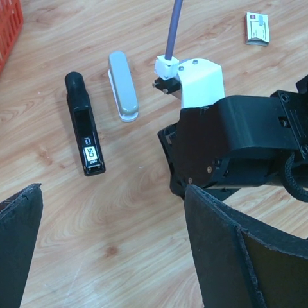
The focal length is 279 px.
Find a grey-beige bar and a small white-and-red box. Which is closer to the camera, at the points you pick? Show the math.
Grey-beige bar: pixel (122, 86), depth ≈ 41.7 cm
Small white-and-red box: pixel (257, 28), depth ≈ 50.1 cm
Compare the depths: 41.7 < 50.1
Closer: grey-beige bar
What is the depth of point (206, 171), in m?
0.173
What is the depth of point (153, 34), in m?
0.512
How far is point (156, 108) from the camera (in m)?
0.453
